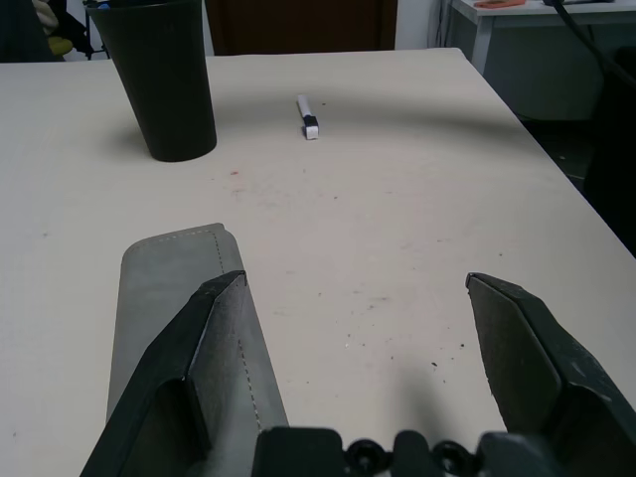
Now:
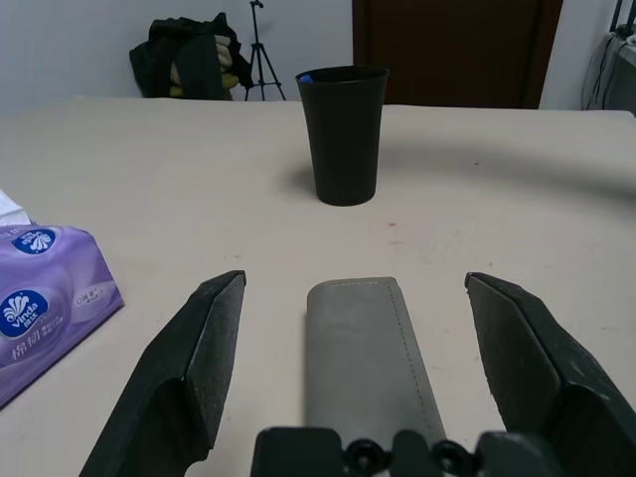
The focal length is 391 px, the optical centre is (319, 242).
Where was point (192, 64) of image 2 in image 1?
[0, 22]
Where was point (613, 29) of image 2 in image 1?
out of view
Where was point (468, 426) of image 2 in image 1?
[311, 370]
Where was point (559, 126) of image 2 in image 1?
[402, 64]
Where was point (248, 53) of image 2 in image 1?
[81, 13]
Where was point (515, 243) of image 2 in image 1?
[361, 175]
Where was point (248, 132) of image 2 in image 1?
[70, 94]
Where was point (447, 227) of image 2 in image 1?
[294, 167]
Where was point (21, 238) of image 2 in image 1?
out of view
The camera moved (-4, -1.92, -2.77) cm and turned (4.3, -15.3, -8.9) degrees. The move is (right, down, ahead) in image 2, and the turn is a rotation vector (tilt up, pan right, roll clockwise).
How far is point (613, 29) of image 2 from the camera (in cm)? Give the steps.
In image 1: out of view, so can't triangulate
Depth by eye: about 165.3 cm
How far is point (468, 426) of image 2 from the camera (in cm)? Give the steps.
In image 1: (311, 370)
Lens distortion: small
Corrected for the turn = (311, 370) rotated by (-4.3, 15.3, 8.9) degrees = (395, 412)
Shift in x = 395 - 468 = -73 px
Pixels from centre = 395 - 319 = 76 px
Depth = (focal length * move right - pixels from centre * move ahead) / shift = (391 * (-4) - 76 * (-2.77)) / (-73) = (-1564 - (-210.52)) / (-73) = -1353.48 / (-73) = 18.5 cm
